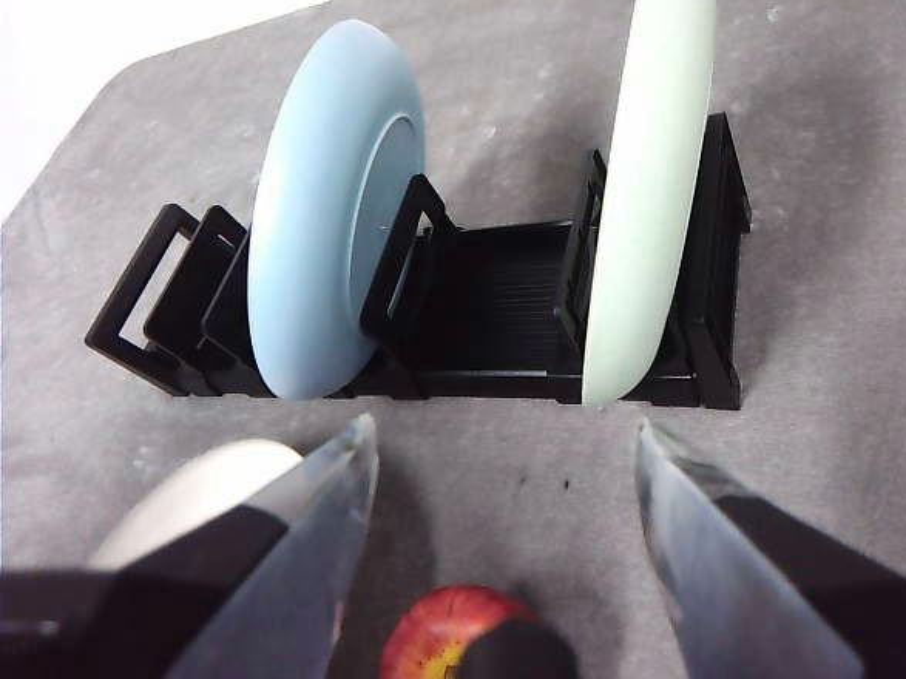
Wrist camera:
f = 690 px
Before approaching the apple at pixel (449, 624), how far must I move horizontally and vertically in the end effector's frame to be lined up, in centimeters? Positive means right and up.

(-2.1, -13.5)

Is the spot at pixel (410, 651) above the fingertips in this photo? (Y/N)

N

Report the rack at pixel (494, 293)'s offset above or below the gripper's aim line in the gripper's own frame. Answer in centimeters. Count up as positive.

-7.5

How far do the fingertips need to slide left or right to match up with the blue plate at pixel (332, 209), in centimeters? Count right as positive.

-7.2

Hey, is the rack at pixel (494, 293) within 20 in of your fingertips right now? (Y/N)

Y

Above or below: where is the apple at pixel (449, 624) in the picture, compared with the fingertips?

below

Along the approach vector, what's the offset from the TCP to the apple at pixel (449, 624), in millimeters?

88

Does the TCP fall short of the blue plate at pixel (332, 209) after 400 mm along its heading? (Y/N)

N

